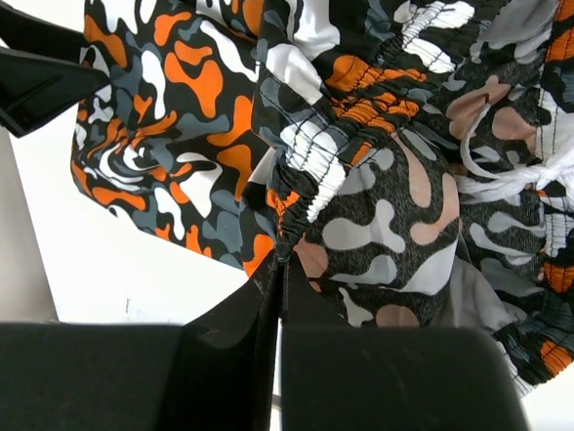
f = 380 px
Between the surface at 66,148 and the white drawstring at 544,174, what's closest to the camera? white drawstring at 544,174
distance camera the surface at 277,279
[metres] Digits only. 0.112
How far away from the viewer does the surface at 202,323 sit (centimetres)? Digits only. 8.1
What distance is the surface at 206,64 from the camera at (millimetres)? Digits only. 258
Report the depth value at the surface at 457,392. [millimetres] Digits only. 29
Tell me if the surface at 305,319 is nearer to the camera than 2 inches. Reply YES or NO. NO.
